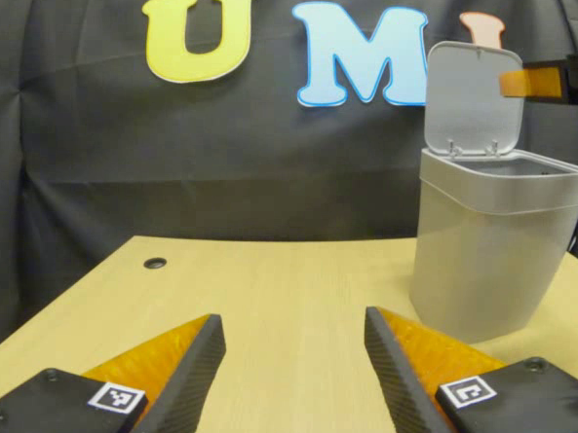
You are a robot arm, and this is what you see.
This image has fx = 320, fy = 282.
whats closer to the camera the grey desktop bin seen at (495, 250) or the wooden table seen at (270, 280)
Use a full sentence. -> Measured from the camera, the closer of the grey desktop bin seen at (495, 250) and the wooden table seen at (270, 280) is the grey desktop bin.
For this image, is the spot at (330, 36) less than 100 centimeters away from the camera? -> Yes
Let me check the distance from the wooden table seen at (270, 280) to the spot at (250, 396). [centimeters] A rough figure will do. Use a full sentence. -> The segment joining the wooden table seen at (270, 280) and the spot at (250, 396) has a length of 32 centimeters.
